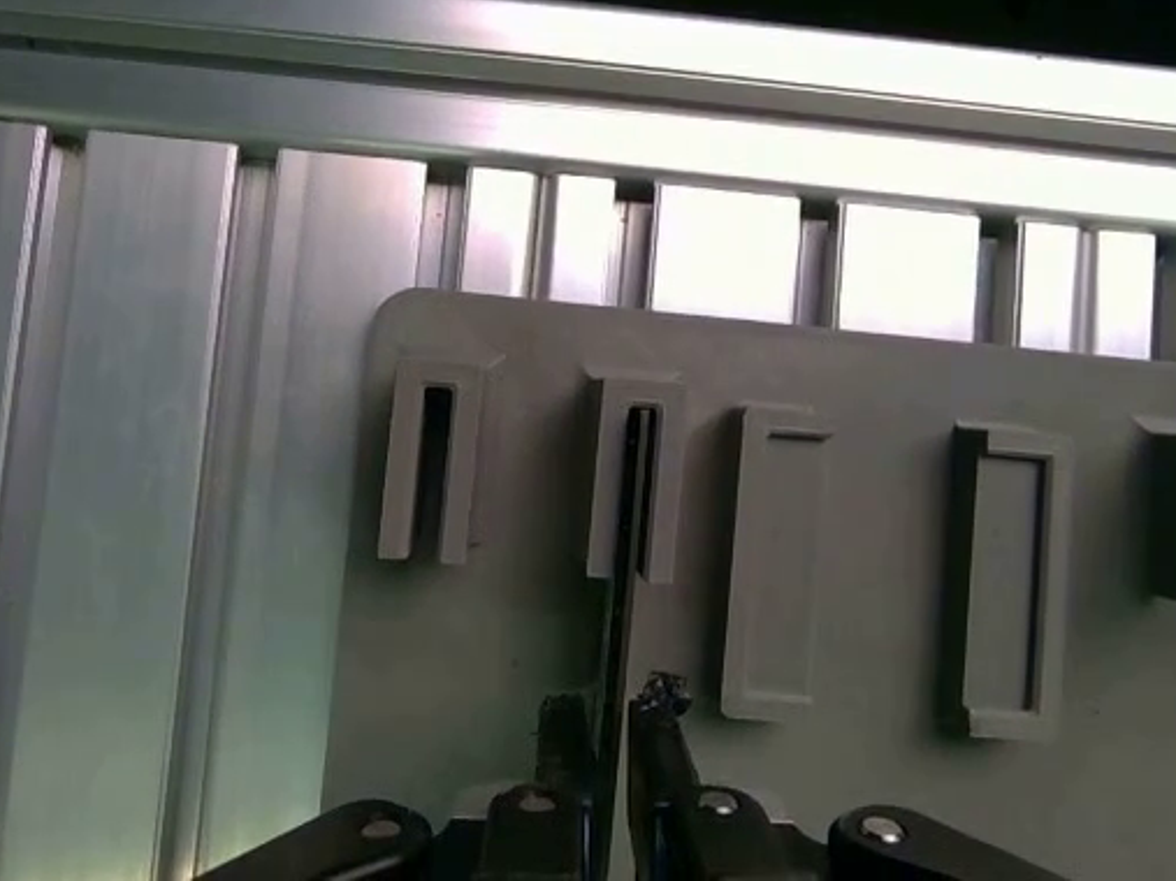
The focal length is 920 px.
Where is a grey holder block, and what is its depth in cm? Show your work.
Position in the image: (1014, 485)
Edge pixels: (999, 737), (1013, 426)
Size in the image = √((1013 - 999)² + (737 - 426)²) = 311 px
Physical size ≈ 5.9 cm
Depth = focal length · physical size / size in the image = 920 · 5.9 / 311 = 17.5 cm
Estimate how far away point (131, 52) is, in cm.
18.8
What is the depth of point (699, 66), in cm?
19.3
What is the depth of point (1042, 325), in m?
0.20
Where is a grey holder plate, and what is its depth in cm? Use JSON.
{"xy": [917, 543], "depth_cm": 18.5}
